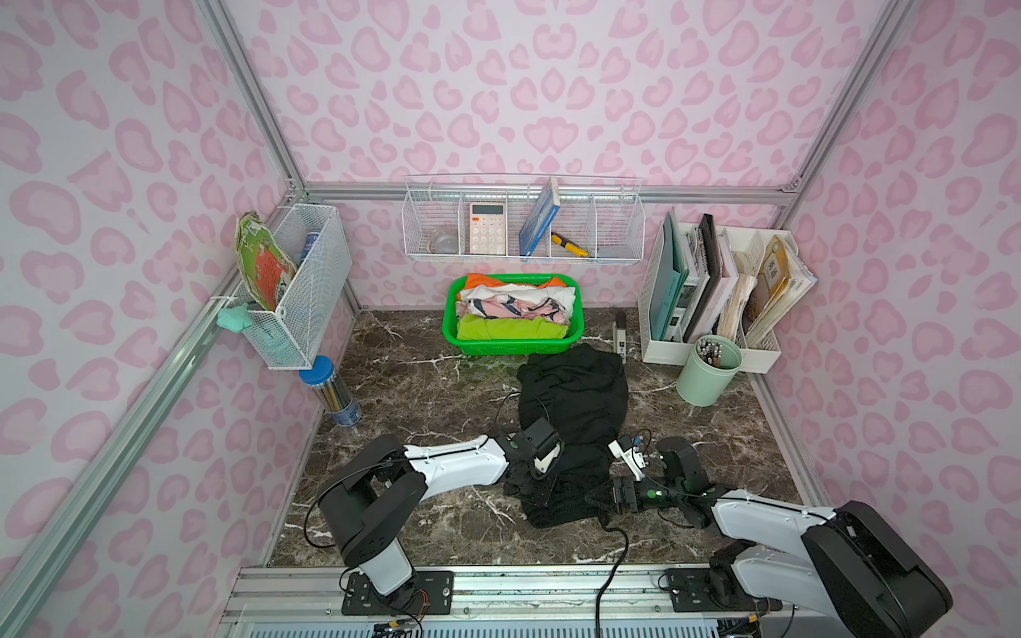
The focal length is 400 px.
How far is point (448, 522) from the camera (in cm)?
83.5
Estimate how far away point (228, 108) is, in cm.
75.4
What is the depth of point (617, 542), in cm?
81.1
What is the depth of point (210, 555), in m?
0.710
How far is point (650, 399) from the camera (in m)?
1.023
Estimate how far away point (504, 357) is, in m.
1.108
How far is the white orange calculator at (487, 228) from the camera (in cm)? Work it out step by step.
Real size: about 12.8 cm
Edges: (487, 202), (487, 255)
Size in pixels = 255 - 202 = 53 px
Depth = focal length * real size / size in pixels = 400 * 12.8 / 53 = 96.6 cm
